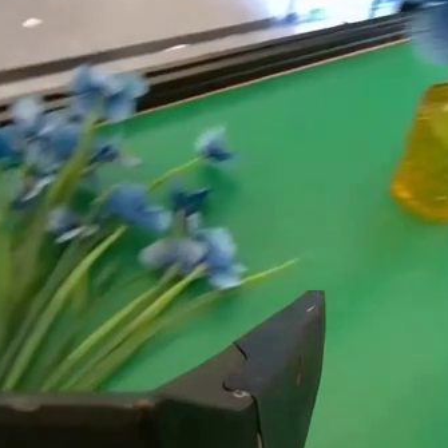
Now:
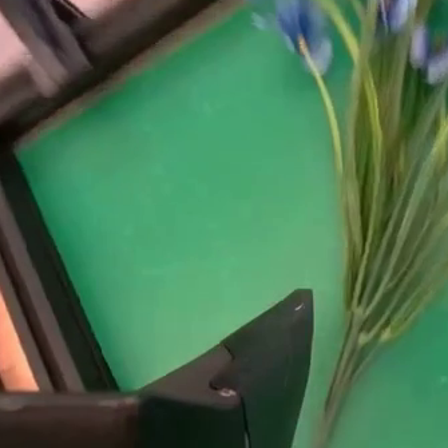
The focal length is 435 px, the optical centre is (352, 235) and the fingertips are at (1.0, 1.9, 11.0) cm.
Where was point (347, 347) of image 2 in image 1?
out of view
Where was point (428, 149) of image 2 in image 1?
[55, 292]
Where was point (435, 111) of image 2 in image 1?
[66, 265]
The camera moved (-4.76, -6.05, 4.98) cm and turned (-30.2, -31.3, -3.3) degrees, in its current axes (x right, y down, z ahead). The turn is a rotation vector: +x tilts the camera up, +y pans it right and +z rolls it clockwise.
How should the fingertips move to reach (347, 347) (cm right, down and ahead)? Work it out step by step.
Same point in image 1: out of view, so can't triangulate
Estimated depth ~ 17.8 cm
Right of the camera = (x - centre x) * depth / focal length = (347 - 352) * 17.8 / 435 = -0.2 cm
Down from the camera = (y - centre y) * depth / focal length = (347 - 235) * 17.8 / 435 = 4.6 cm
From the fingertips = (right, down, depth) - fingertips = (-0.2, 4.6, 17.8) - (1.0, 1.9, 11.0) = (-1.2, 2.7, 6.8) cm
Between the fingers? no
